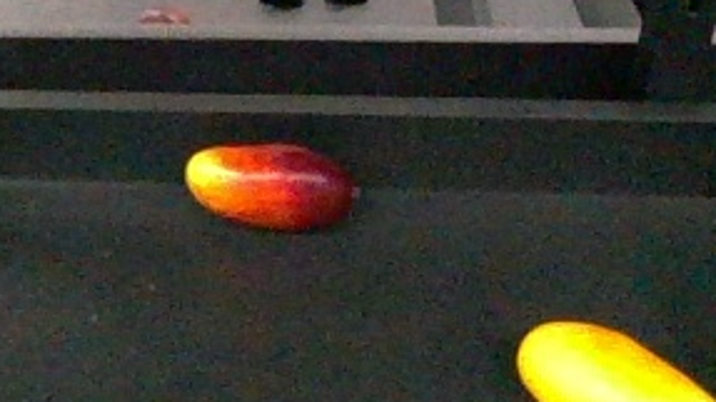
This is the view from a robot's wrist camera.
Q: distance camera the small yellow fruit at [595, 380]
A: 56.8 centimeters
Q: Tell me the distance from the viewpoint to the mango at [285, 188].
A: 74.9 centimeters
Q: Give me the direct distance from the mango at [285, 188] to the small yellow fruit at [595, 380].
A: 26.7 centimeters
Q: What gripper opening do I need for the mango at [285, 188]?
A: 6.6 centimeters
